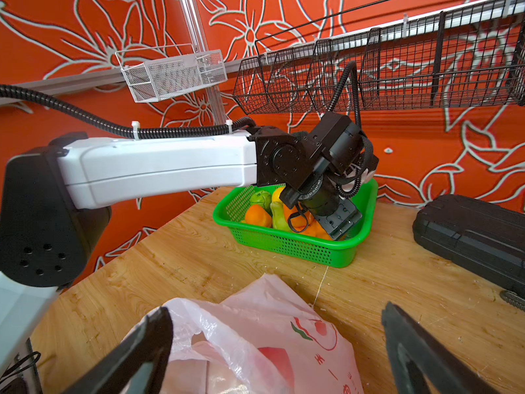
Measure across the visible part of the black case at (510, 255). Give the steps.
Physical size: about 13.6 cm
Edge pixels: (501, 286), (524, 215)
Apparent size = sqrt((524 - 501)^2 + (286 - 215)^2) = 75 px
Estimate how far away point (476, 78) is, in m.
0.413
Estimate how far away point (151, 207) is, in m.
0.740
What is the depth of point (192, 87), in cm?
64.4
